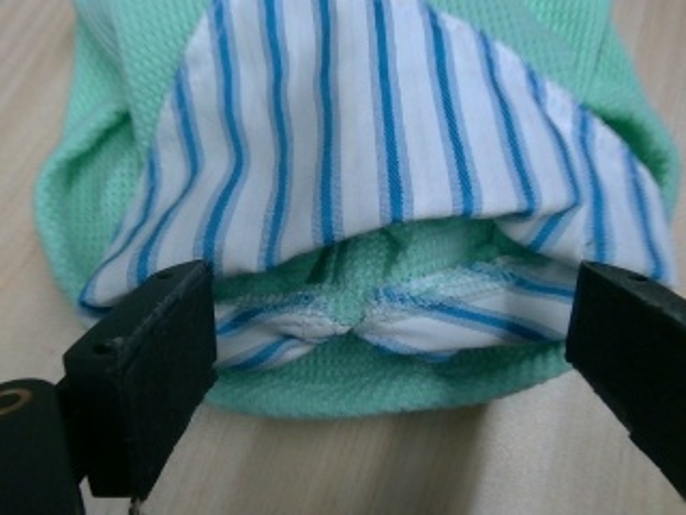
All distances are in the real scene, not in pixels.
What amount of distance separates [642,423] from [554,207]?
0.040m

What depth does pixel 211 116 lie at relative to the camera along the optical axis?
0.372 feet

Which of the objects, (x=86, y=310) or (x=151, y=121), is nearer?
(x=86, y=310)

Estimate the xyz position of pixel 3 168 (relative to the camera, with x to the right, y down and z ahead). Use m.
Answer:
(-0.101, -0.026, 0.139)

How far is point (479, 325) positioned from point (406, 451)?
40mm

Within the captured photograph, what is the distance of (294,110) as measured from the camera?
11.2 centimetres

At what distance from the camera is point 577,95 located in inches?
4.97

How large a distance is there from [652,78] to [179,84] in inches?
5.89

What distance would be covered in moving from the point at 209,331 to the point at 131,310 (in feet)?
0.058

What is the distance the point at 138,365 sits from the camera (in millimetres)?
66

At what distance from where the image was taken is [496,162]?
0.088 metres

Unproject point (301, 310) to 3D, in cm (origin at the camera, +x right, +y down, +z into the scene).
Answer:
(-1.0, 1.2, 10.9)

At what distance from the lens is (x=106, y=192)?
0.133 metres

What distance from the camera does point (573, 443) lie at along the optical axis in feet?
0.400

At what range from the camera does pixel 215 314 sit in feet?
0.326

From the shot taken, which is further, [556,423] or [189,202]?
[556,423]

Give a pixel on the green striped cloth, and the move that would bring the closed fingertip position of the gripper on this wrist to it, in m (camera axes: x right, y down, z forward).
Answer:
(369, 183), offset (-0.006, -0.023, -0.014)
